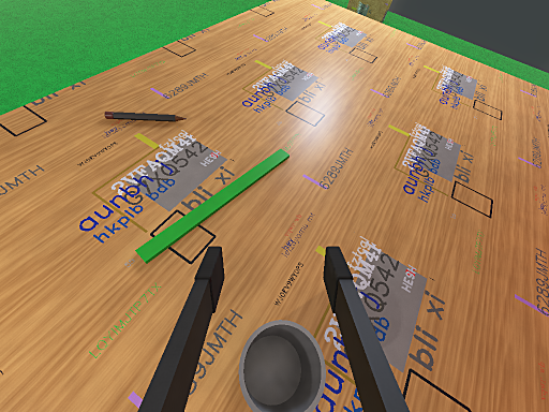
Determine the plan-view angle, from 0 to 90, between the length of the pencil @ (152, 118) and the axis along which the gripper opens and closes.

6°

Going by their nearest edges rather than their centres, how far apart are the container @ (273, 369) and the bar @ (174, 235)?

136 mm

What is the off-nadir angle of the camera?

34°

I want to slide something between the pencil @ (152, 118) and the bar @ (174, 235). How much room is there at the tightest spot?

144 mm

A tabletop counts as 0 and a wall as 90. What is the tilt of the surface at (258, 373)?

0°

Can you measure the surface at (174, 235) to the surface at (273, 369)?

176 mm

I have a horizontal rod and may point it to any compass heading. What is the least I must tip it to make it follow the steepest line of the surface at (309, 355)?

88°

